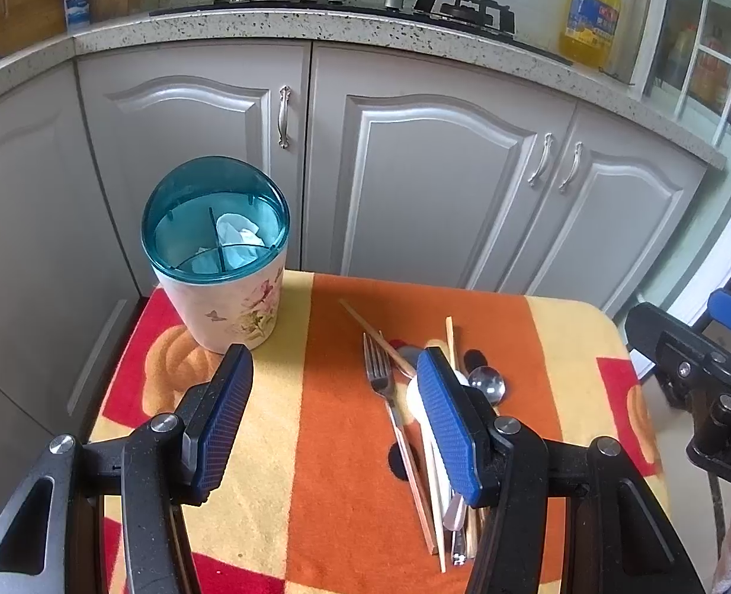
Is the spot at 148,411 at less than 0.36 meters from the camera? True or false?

true

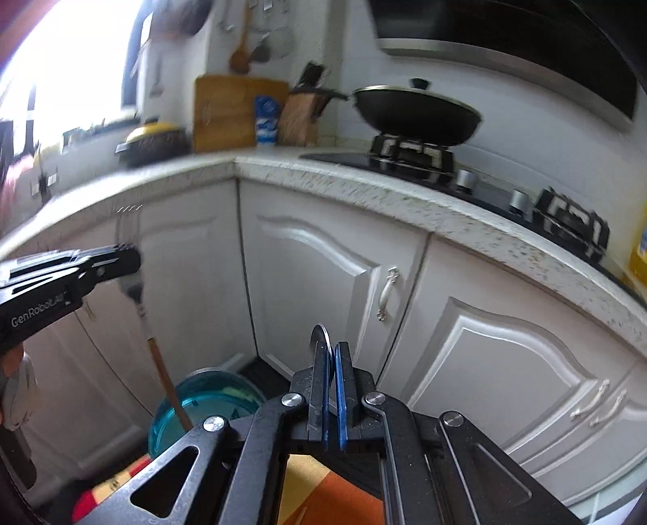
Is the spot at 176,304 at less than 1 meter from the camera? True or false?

true

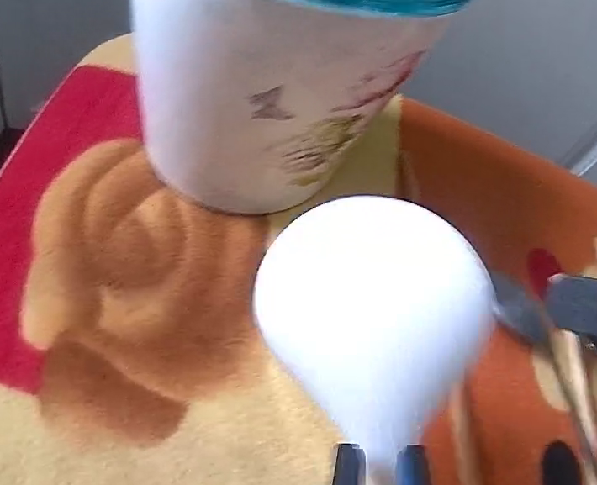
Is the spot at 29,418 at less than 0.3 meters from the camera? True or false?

true

